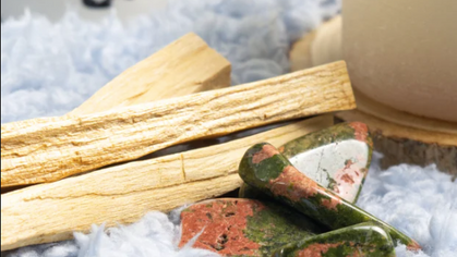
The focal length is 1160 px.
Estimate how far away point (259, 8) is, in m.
0.278
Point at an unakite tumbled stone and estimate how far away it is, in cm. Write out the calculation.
Pixel: (305, 191)
Opposite edges: (242, 158), (419, 247)
Apparent span = sqrt((419 - 242)^2 + (247 - 158)^2) = 198 px
Physical span ≈ 3.4 cm
Depth = focal length * physical span / apparent span = 1160 * 3.4 / 198 = 19.9 cm
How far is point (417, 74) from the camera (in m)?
0.225
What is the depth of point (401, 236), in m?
0.198
